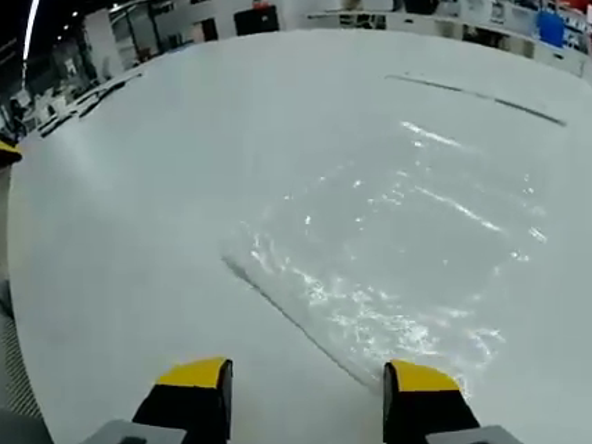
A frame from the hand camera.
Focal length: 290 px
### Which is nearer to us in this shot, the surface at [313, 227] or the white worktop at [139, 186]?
Pretty sure it's the surface at [313, 227].

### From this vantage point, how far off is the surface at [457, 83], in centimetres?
It's 38.7 centimetres away.

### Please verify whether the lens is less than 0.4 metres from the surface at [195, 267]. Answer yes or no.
yes

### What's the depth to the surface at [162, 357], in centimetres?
Approximately 13.7 centimetres.

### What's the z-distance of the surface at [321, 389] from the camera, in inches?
That's 4.6 inches.

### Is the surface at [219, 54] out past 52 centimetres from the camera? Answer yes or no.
yes

